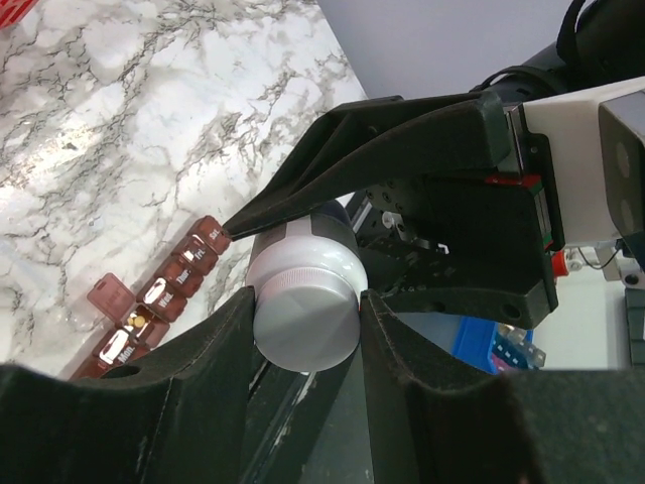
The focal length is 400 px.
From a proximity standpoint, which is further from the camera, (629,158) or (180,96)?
(180,96)

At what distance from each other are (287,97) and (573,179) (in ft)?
1.61

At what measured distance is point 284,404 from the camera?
1.589ft

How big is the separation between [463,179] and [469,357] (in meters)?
0.72

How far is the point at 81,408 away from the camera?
4.3 cm

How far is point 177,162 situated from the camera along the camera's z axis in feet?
1.39

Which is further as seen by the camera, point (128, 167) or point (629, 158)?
point (128, 167)

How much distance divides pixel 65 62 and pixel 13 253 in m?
0.18

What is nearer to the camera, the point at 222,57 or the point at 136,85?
the point at 136,85

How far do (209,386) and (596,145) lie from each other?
132 mm

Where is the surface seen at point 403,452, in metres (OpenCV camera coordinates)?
(0.012, 0.032, 0.062)

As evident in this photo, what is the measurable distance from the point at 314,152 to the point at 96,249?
260 millimetres

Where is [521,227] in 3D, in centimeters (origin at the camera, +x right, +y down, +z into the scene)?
(7.4, -0.7, 14.8)

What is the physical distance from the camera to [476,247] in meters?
0.17

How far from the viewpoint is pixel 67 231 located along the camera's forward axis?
33.5 centimetres

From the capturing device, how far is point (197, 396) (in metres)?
0.07

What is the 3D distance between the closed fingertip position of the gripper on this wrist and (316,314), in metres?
0.01

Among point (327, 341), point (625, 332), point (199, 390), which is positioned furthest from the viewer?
point (625, 332)

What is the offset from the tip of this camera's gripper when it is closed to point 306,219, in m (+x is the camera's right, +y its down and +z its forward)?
(-0.002, -0.030, 0.020)

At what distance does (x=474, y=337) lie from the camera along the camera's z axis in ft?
2.68

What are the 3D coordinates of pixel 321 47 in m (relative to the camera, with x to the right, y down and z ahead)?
(-0.005, -0.328, 0.648)

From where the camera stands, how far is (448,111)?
0.405ft

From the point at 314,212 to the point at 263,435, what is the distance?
373 millimetres

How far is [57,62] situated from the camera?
34.8cm

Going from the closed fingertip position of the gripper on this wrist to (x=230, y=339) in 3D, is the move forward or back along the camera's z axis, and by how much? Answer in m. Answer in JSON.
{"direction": "back", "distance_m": 0.051}

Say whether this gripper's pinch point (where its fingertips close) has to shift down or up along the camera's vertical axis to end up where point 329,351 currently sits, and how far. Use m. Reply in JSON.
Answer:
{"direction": "down", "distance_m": 0.019}

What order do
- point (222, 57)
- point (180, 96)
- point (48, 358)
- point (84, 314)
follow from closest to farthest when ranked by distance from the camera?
point (48, 358) → point (84, 314) → point (180, 96) → point (222, 57)
